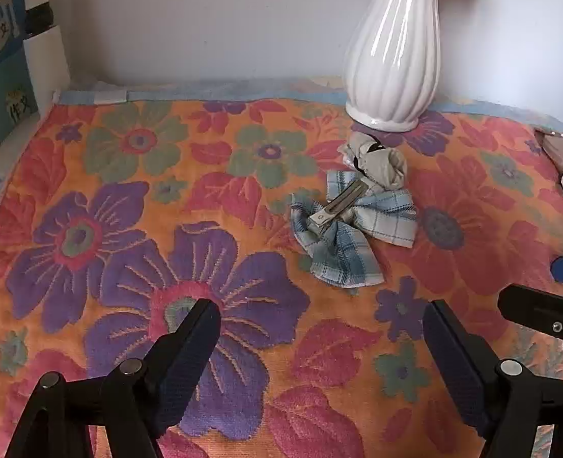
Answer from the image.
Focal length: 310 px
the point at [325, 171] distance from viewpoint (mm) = 220
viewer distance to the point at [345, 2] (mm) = 275
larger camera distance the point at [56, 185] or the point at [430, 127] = point at [430, 127]
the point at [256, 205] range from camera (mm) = 193
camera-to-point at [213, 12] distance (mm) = 279
